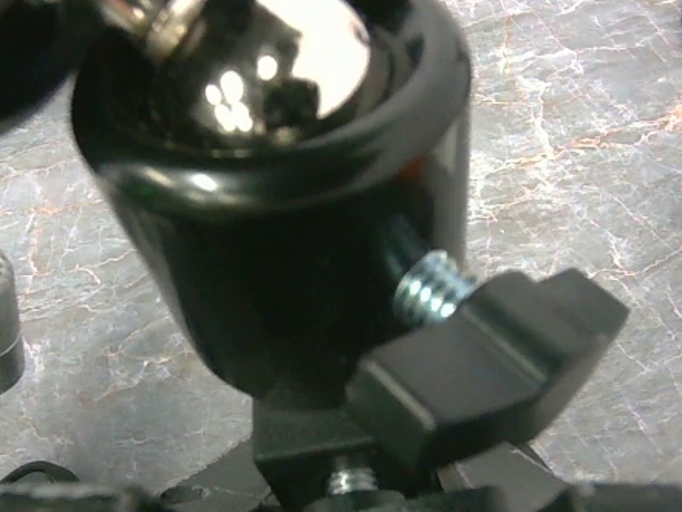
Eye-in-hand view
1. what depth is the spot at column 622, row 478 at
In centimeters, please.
17.9 cm
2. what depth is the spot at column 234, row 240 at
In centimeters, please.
6.8 cm
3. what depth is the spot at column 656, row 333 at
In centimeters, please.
20.1 cm
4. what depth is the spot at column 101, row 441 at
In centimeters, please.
22.5 cm
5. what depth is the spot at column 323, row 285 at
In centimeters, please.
7.3 cm
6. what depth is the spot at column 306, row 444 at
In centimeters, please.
8.3 cm
